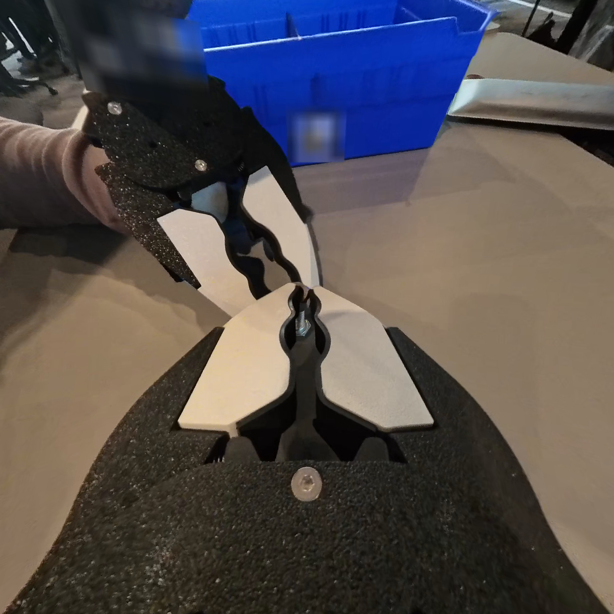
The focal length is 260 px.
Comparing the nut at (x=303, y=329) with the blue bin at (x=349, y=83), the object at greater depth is the blue bin.
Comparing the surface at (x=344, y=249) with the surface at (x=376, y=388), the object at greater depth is the surface at (x=344, y=249).
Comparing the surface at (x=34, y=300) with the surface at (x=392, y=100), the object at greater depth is the surface at (x=392, y=100).
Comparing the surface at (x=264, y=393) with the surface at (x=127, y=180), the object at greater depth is the surface at (x=127, y=180).
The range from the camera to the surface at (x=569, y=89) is 301 millimetres.
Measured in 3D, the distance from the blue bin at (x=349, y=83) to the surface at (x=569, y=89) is 289 millimetres.
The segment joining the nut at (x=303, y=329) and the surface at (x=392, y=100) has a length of 233 millimetres.
